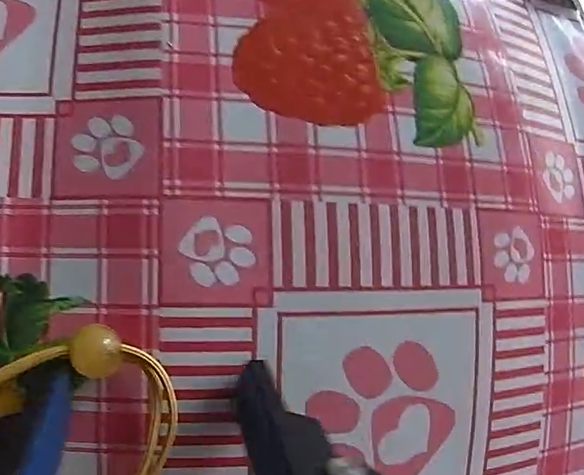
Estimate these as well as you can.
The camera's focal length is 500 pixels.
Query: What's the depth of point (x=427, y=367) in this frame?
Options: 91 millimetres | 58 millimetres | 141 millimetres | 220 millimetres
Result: 141 millimetres
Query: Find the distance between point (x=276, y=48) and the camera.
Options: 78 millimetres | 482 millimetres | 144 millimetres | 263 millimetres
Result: 144 millimetres
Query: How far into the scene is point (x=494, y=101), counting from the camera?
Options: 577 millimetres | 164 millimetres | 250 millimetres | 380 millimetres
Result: 164 millimetres
